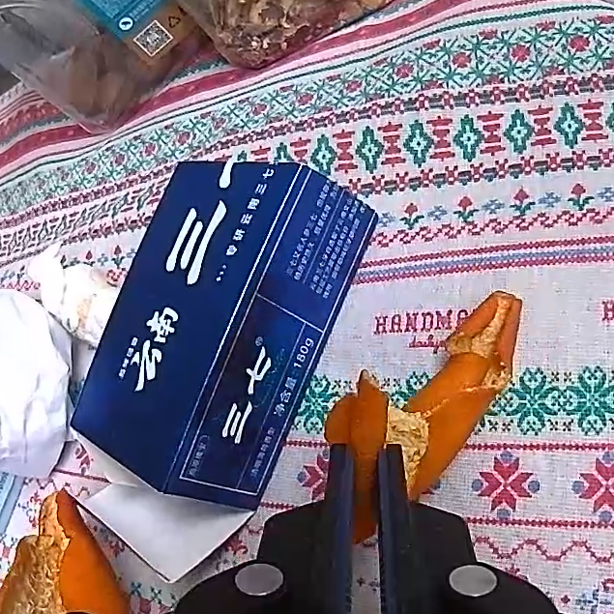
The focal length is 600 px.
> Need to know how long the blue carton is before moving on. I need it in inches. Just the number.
4
